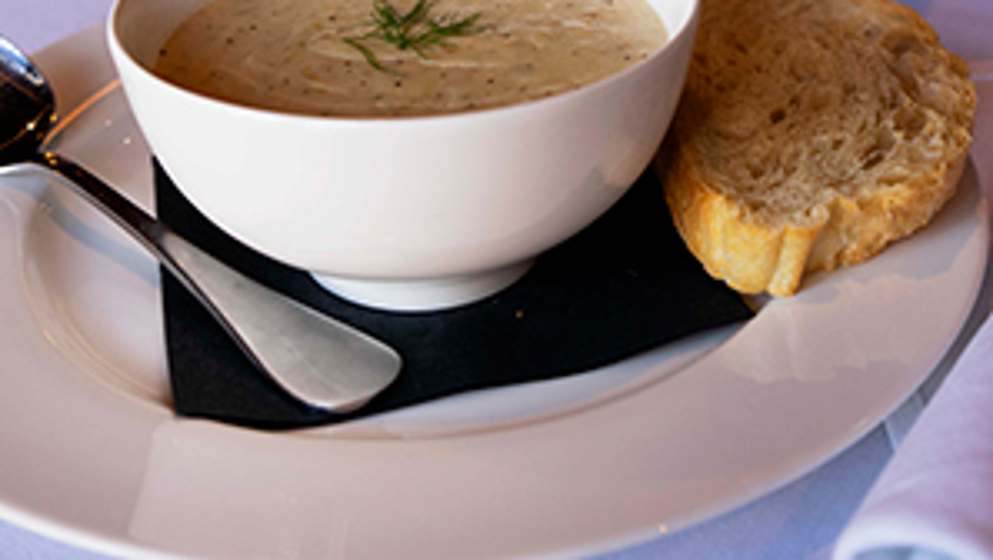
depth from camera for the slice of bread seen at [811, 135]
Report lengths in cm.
52.0 cm
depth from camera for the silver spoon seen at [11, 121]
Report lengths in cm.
54.2 cm
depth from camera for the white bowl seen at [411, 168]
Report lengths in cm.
45.3 cm
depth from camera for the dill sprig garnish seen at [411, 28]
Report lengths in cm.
51.4 cm
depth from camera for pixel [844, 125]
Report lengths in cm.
52.3 cm
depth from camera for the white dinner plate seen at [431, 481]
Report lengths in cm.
42.3 cm
